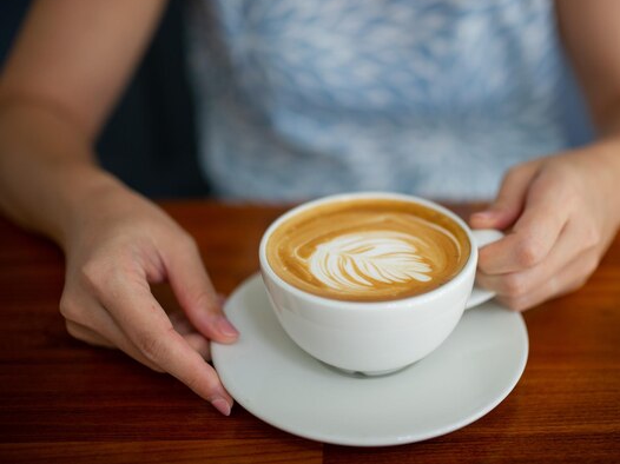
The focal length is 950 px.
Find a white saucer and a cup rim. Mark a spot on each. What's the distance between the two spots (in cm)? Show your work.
White saucer: at (375, 397), depth ≈ 46.3 cm
Cup rim: at (368, 304), depth ≈ 44.5 cm
Offset across the image ≈ 4.7 cm
Depth offset = 46.3 - 44.5 = 1.8 cm
Straight-line distance = √(offset across the image² + depth offset²) = √(4.7² + 1.8²) = 5.0 cm
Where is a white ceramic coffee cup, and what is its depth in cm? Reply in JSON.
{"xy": [375, 319], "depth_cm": 44.6}
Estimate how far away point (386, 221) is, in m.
0.526
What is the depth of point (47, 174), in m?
0.599
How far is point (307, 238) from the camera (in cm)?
51.1
